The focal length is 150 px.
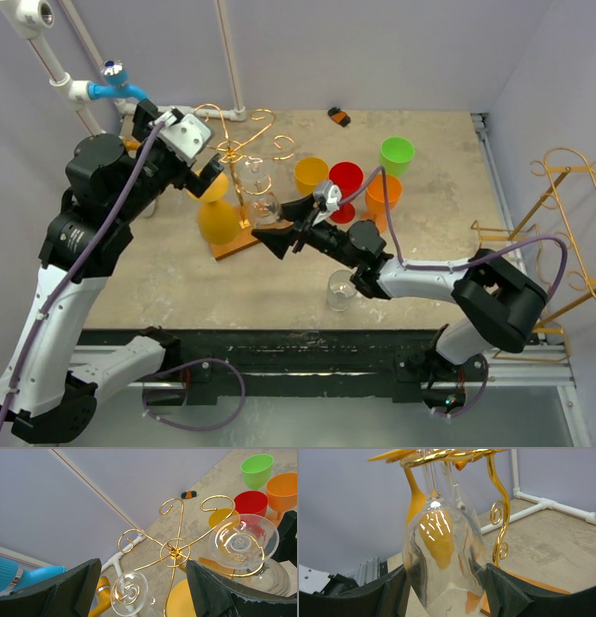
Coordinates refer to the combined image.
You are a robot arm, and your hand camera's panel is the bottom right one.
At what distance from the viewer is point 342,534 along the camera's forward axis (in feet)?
1.844

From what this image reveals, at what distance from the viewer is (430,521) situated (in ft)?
0.325

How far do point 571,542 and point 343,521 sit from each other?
74.9 cm

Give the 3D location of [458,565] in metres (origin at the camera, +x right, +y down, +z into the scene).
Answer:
(0.005, 0.021, 0.103)

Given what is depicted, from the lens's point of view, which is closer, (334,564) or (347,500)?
(347,500)

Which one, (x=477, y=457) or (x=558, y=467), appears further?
(x=558, y=467)

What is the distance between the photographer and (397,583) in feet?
0.338

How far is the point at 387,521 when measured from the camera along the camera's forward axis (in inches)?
23.88

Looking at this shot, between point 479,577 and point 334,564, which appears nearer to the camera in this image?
point 479,577

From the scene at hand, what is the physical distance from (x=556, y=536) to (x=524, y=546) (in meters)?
0.106

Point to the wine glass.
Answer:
(446, 554)

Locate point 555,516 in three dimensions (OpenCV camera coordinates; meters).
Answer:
(0.388, -0.068, 0.555)

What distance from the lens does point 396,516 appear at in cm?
61.5

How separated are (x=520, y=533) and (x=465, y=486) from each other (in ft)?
1.011

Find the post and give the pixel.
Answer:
[498,519]

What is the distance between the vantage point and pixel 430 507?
0.342ft

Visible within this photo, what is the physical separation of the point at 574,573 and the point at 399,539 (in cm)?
59.7

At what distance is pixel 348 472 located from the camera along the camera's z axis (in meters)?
0.496

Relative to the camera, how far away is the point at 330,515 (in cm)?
52.3
